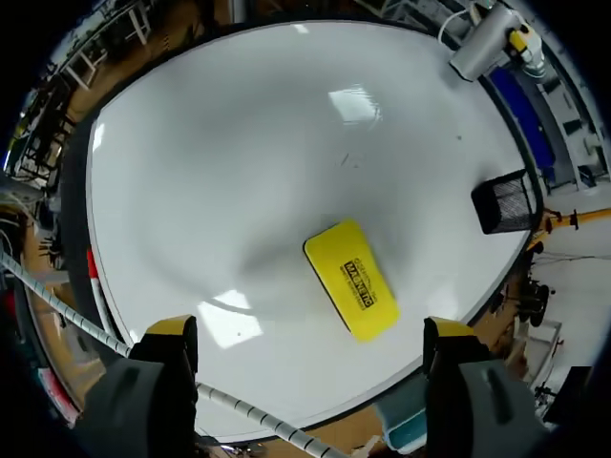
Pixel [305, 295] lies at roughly 18.3 cm from the camera.
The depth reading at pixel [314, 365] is 17.8 cm.
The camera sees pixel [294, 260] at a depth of 18.5 cm.
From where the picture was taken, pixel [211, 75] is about 18.8 cm away.
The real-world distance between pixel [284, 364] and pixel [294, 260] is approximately 11.1 cm.
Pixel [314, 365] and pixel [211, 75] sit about 38.3 cm from each other.
